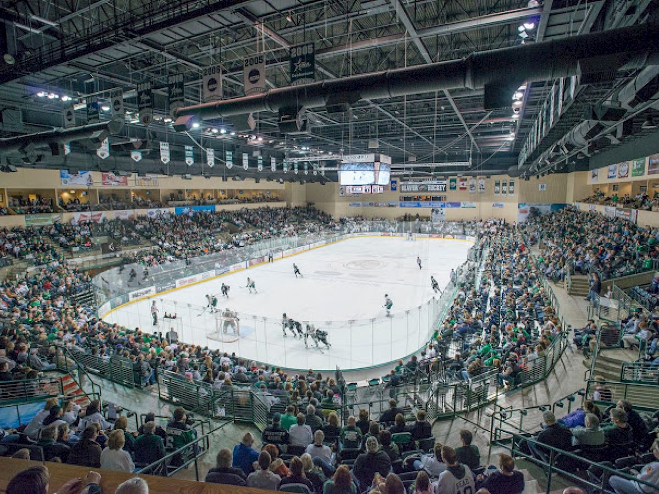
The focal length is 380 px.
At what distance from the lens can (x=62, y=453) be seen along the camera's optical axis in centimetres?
468

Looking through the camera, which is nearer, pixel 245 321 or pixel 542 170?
pixel 245 321

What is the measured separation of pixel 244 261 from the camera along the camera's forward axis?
3019 cm

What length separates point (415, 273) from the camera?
28188 mm

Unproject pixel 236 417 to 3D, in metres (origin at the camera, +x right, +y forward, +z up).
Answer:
(-1.93, 7.91, -3.54)

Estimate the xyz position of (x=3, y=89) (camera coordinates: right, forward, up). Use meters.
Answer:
(-12.40, 14.52, 5.99)

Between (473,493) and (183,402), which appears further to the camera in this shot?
(183,402)

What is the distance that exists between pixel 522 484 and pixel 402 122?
78.0ft

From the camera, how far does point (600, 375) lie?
8.70 meters

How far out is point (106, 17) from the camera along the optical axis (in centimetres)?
1178

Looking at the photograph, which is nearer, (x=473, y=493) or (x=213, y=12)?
(x=473, y=493)

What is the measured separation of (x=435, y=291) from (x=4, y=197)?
30.9 m

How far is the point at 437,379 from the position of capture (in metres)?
9.85

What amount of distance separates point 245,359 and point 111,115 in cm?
905

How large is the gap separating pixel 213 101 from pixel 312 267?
69.5 feet

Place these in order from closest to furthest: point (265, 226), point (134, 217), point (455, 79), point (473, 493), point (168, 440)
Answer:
point (473, 493) < point (168, 440) < point (455, 79) < point (134, 217) < point (265, 226)

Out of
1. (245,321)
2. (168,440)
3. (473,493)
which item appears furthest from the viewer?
(245,321)

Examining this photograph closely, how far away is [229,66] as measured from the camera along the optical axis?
596 inches

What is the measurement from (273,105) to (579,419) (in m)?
8.64

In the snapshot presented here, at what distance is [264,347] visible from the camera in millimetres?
14672

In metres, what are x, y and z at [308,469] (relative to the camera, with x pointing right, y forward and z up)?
(-0.23, 4.17, -2.44)

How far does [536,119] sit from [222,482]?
22.0 metres

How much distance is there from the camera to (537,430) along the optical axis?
6.59 m
